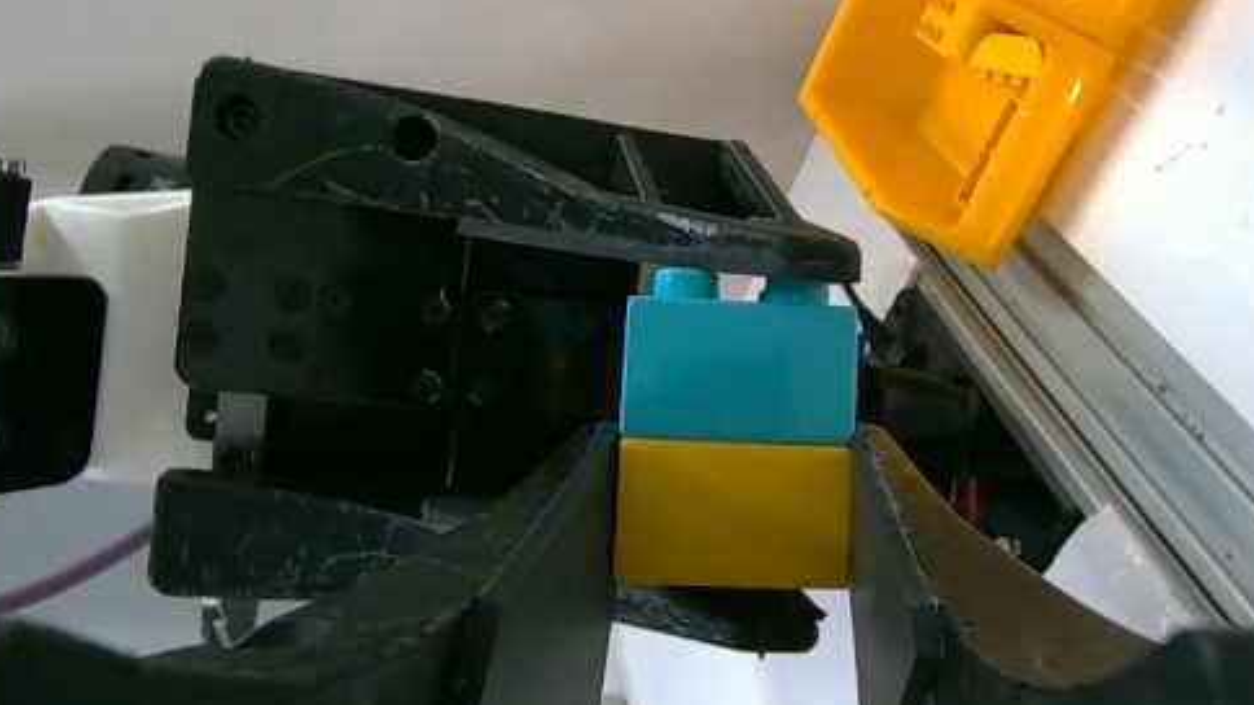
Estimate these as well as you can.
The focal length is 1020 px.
If the small yellow plastic brick at (1006, 55) were exchanged with the yellow lego at (713, 514), would the small yellow plastic brick at (1006, 55) have to travel rightward in the camera's view?
Answer:
No
Which side of the teal lego at (731, 371), left or right in the image, would need padding to protect it from a sideways knock against the small yellow plastic brick at (1006, 55)?
Answer:
Right
To focus on the yellow lego at (713, 514) instead of the small yellow plastic brick at (1006, 55), should a photographer set the lens nearer or farther?
Answer:
Nearer
